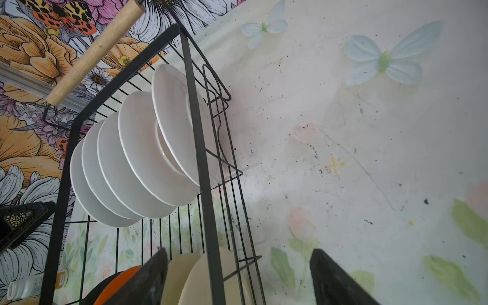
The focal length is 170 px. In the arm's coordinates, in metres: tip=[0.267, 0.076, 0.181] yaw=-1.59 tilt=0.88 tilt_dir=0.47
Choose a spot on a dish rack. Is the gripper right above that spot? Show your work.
Dish rack: pixel (196, 132)
Where the gripper would land: (299, 231)
Offset right in the image ≈ -0.060 m
Offset up in the image ≈ 0.095 m
Image right, in the arm's axes = (cos(yaw), sin(yaw)) = (cos(-1.59), sin(-1.59)) = (-0.019, -1.000)
Image up, in the arm's axes = (-sin(yaw), cos(yaw)) = (1.000, -0.019)
Move = offset right * image right + offset up * image up = -0.060 * (-0.019, -1.000) + 0.095 * (1.000, -0.019) = (0.096, 0.058) m
Target = tip + move = (0.267, 0.076) + (0.096, 0.058) = (0.363, 0.134) m
Distance to move = sqrt(0.096^2 + 0.058^2) = 0.112 m
Lined up (within 0.02 m)? 0.112 >= 0.02, so no
